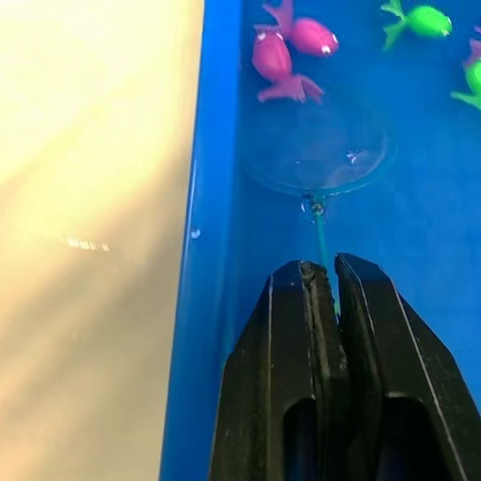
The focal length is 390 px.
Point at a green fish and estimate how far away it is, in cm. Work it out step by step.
Location: (426, 20)
Endpoints: (389, 25), (451, 22)
Apparent size = sqrt((451 - 389)^2 + (25 - 22)^2) = 62 px
True size ≈ 3.2 cm
Distance from the camera = focal length * true size / apparent size = 390 * 3.2 / 62 = 20.1 cm
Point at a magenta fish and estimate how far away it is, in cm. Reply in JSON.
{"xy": [306, 34], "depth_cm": 18.0}
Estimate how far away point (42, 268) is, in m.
0.165
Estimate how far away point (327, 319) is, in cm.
7.0
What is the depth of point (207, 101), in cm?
9.7
